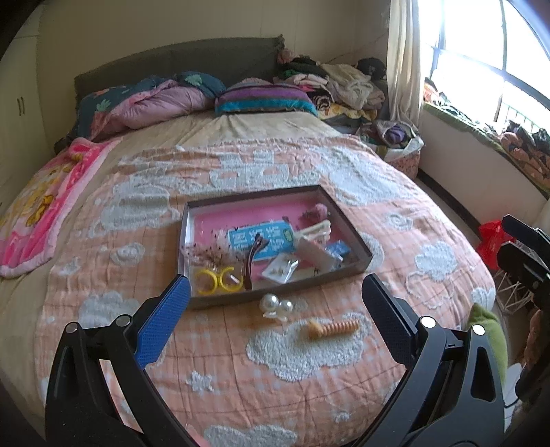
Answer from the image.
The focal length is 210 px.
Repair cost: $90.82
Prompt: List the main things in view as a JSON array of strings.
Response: ["bed", "patterned bed cover", "shallow tray", "small items in the tray", "tan ridged object", "pillows", "pile of clothes", "curtain", "window", "black gripper fingers"]

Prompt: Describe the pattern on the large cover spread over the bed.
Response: Whitish cloud shapes with small dark markings on peach

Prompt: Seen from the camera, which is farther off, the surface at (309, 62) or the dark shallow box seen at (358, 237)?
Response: The surface at (309, 62)

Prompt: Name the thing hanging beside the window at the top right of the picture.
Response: It is a pale, light-coloured curtain.

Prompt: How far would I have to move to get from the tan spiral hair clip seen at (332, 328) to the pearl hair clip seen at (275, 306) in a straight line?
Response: About 86 mm

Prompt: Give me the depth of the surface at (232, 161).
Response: About 630 mm

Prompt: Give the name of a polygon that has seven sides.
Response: Heptagon

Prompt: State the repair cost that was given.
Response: The repair cost is $90.82.

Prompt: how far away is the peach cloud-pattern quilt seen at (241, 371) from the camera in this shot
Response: About 215 mm

